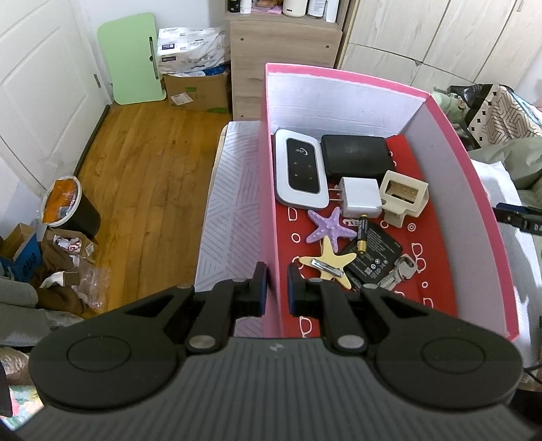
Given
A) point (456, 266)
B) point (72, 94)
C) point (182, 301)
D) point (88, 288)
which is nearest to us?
point (182, 301)

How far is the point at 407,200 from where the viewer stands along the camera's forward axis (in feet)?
0.78

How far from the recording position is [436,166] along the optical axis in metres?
0.24

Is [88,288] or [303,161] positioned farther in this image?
[88,288]

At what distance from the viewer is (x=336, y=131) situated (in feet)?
0.96

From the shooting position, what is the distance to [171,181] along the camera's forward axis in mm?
1078

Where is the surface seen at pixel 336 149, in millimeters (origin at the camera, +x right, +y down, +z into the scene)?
(73, -71, 275)

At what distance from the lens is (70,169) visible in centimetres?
99.8

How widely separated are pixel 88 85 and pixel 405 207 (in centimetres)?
162.3

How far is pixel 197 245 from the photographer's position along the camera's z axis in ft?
3.11

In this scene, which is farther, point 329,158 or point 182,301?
point 329,158

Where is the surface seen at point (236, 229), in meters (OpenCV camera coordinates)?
(-0.034, 0.016, 0.232)

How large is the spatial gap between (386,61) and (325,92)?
936 mm

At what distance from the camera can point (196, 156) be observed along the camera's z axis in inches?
45.44

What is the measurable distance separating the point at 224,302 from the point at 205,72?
1307 mm

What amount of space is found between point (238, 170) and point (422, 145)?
21.9cm

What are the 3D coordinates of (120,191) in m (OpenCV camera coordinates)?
(-0.727, -0.098, 1.041)

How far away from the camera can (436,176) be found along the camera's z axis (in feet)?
0.78

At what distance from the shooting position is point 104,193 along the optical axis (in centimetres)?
102.8

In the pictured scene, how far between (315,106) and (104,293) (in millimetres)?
1012

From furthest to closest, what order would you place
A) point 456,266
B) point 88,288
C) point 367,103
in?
1. point 88,288
2. point 367,103
3. point 456,266

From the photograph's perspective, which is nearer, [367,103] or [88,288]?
[367,103]

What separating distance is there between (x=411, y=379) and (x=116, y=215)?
1.20 m
